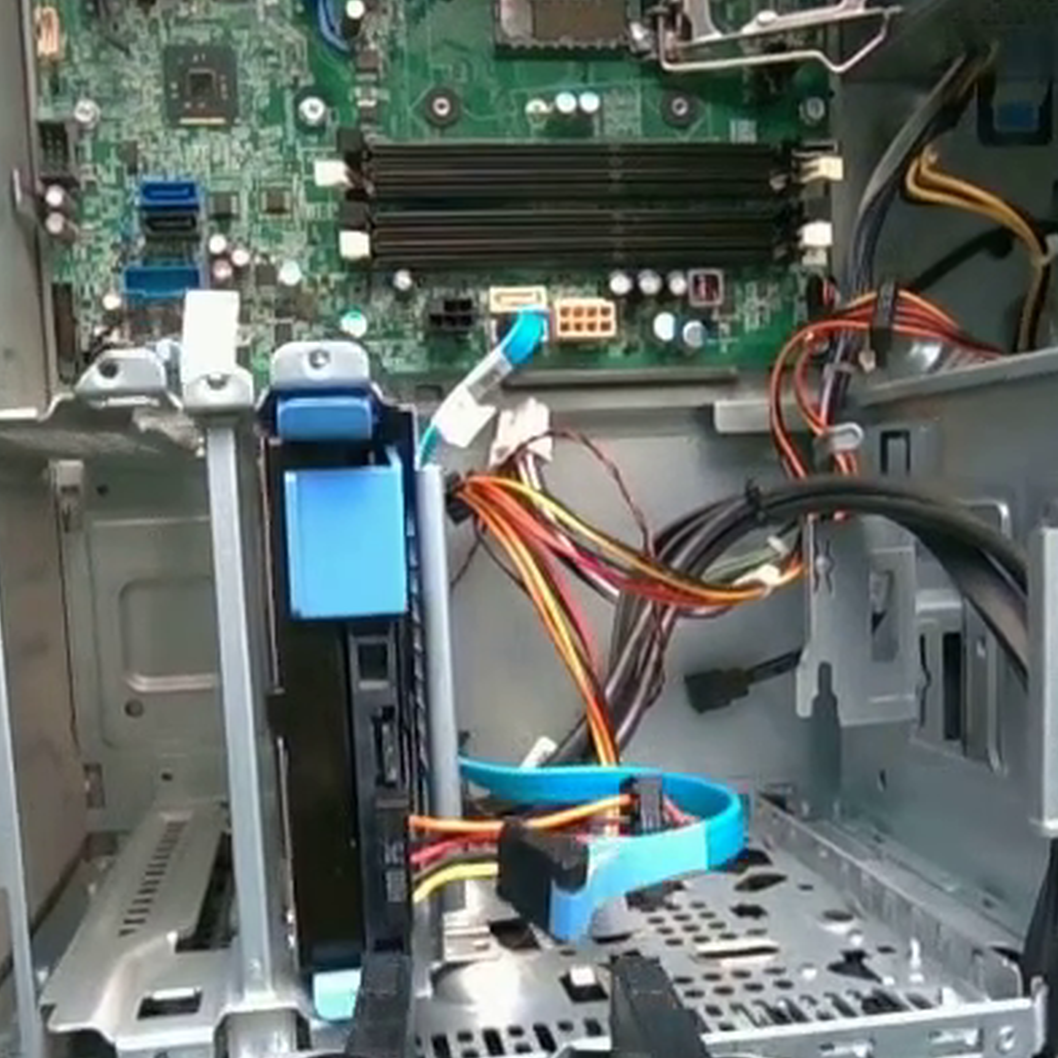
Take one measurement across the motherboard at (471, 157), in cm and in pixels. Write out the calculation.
True size ~ 22.6 cm
Opposite edges: (39, 157), (800, 157)
Apparent size = 800 - 39 = 761 px
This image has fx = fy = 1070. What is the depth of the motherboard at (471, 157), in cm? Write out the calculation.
Depth = focal length * true size / apparent size = 1070 * 22.6 / 761 = 31.8 cm
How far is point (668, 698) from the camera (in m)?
0.361
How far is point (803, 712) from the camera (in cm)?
30.6
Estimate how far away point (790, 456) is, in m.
0.331
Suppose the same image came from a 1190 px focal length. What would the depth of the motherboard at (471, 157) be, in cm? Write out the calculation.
Depth = focal length * true size / apparent size = 1190 * 22.6 / 761 = 35.3 cm
